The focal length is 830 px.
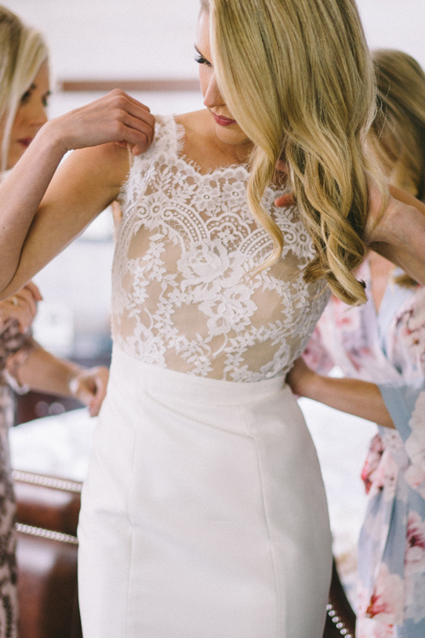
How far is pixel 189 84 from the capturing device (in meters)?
3.46

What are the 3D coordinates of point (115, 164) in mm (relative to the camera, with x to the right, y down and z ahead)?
(-139, -222, 1190)

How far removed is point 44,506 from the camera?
187cm

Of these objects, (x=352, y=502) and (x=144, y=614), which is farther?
(x=352, y=502)

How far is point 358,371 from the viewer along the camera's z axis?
182 cm

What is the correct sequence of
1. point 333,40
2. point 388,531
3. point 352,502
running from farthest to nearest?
point 352,502, point 388,531, point 333,40

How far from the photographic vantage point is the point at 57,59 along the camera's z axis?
3.89 metres

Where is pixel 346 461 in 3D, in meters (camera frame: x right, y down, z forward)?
(0.41, 0.43, 2.51)

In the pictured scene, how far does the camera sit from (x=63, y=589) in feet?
5.94

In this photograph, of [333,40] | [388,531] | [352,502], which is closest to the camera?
[333,40]

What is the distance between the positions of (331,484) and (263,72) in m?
1.60

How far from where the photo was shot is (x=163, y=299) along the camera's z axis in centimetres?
116

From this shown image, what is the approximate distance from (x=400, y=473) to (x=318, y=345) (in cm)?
39

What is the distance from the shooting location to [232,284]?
1.16 metres

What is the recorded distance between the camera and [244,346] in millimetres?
1192

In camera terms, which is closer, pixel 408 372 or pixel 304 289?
pixel 304 289

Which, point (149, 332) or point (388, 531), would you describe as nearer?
point (149, 332)

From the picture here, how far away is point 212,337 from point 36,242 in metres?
0.28

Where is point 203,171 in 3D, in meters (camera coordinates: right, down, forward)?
(-0.01, -0.21, 1.17)

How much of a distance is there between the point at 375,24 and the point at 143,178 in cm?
214

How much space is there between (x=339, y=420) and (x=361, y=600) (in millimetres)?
1025

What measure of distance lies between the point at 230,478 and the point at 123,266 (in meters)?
0.35

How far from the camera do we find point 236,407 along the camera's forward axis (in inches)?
48.4
